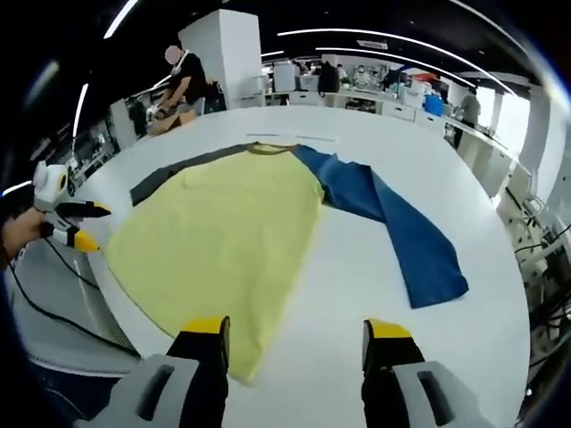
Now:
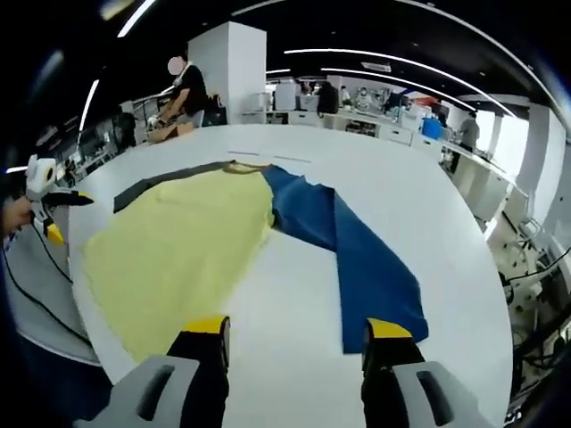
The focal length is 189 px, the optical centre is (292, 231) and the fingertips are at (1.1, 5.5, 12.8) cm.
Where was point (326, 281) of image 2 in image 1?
[384, 249]
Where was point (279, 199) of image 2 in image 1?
[321, 177]
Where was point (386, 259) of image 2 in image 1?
[426, 227]
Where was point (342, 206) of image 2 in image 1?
[379, 181]
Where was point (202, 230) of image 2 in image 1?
[250, 211]
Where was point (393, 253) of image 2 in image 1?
[430, 222]
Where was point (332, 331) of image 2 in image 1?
[400, 293]
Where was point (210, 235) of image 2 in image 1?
[261, 215]
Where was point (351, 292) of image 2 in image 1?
[406, 257]
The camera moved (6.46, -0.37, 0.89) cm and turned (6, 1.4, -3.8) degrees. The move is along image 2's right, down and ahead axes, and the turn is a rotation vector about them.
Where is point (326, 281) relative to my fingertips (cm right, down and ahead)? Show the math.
Same point in image 1: (384, 249)
Lens distortion: too large to triangulate
Depth by eye ≈ 18.9 cm
Right of the camera = (x − centre x) × depth ÷ focal length = (326 − 292) × 18.9 ÷ 189 = 3.4 cm
Down from the camera = (y − centre y) × depth ÷ focal length = (281 − 231) × 18.9 ÷ 189 = 5.0 cm
From the fingertips = (right, down, depth) − fingertips = (3.4, 5.0, 18.9) − (1.1, 5.5, 12.8) = (2.3, -0.5, 6.1) cm
Between the fingers? no
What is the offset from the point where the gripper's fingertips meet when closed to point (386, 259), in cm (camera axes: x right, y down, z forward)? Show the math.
Same point in image 1: (426, 227)
Lens distortion: too large to triangulate
Depth by eye ≈ 20.2 cm
Right of the camera ≈ 11.1 cm
Down from the camera ≈ 3.2 cm
From the fingertips = (right, down, depth) − fingertips = (11.1, 3.2, 20.2) − (1.1, 5.5, 12.8) = (10.0, -2.3, 7.4) cm
Between the fingers? no
